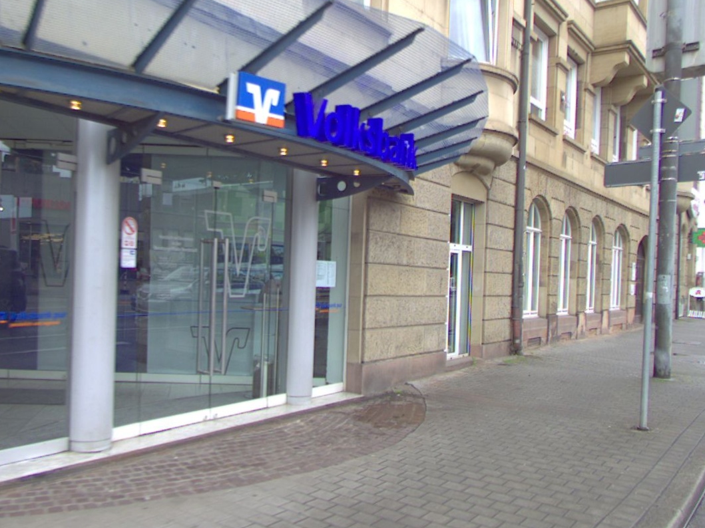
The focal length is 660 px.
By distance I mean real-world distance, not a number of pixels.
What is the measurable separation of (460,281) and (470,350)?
1.19m

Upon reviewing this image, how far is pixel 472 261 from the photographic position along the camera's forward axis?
37.4 feet

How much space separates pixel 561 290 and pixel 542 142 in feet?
10.3

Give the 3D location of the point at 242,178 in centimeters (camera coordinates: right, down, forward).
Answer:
(-141, -105, 838)

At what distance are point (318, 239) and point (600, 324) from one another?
11.4m

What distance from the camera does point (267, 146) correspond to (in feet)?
19.0

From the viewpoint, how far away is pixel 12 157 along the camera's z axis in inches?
306

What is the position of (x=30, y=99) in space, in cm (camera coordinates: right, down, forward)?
(-209, -104, 405)

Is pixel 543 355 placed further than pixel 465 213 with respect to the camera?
Yes

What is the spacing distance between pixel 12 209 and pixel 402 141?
16.2 feet

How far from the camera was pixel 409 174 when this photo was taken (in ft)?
26.4

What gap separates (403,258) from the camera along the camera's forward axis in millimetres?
8759

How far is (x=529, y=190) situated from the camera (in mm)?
13016

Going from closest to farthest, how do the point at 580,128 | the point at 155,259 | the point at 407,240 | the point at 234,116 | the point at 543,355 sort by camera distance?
the point at 234,116
the point at 155,259
the point at 407,240
the point at 543,355
the point at 580,128

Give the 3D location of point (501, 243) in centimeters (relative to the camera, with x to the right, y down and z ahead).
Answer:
(245, -33, 1181)

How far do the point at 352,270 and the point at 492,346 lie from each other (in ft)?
14.0

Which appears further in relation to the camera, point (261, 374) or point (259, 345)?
point (259, 345)

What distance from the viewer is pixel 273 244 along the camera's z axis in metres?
8.29

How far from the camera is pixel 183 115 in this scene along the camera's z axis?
4.45 m

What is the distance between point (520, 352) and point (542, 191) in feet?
10.6

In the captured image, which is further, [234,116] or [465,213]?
[465,213]

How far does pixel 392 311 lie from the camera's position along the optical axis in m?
8.57

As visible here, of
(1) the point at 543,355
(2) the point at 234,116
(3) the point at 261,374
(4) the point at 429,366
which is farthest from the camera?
(1) the point at 543,355
